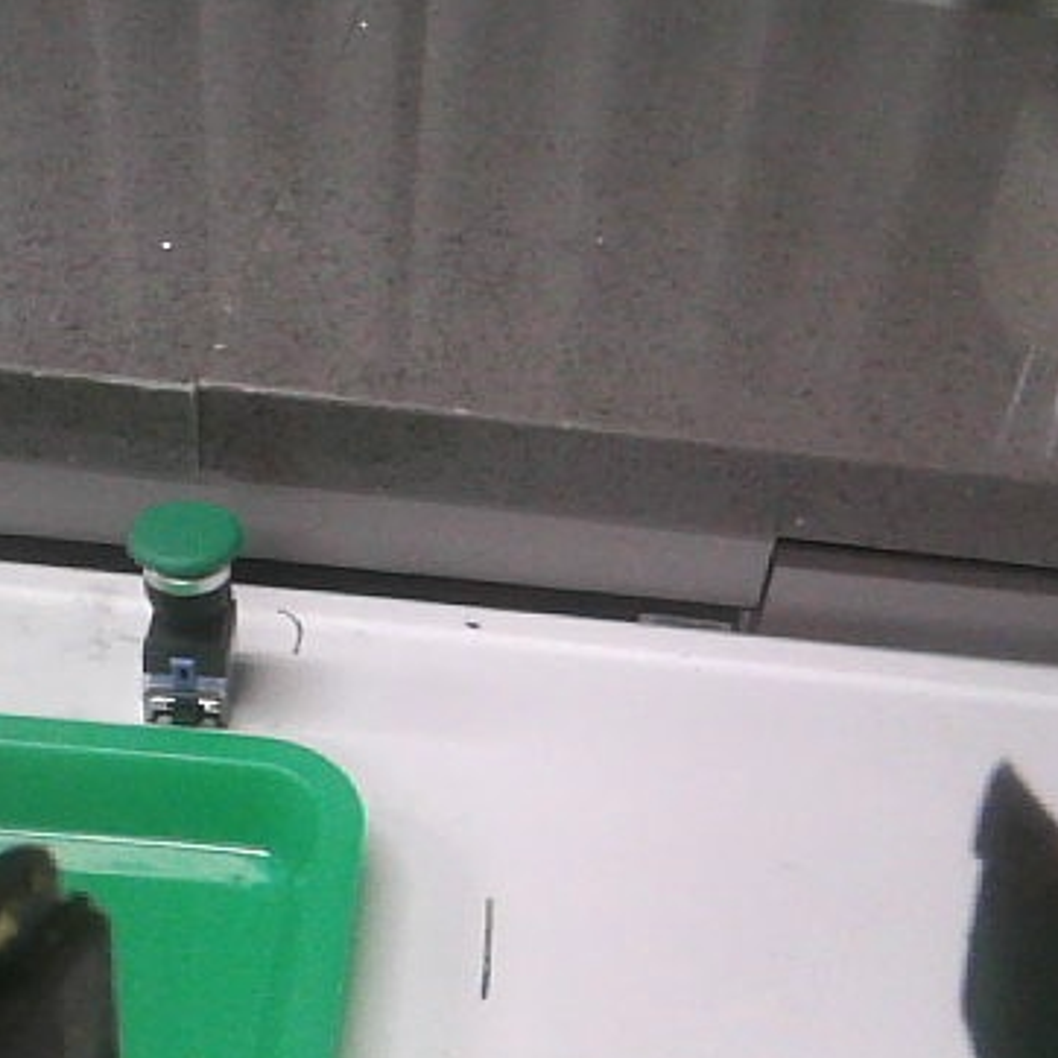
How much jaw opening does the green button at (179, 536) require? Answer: 3.6cm
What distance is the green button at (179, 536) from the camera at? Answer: 48.1cm
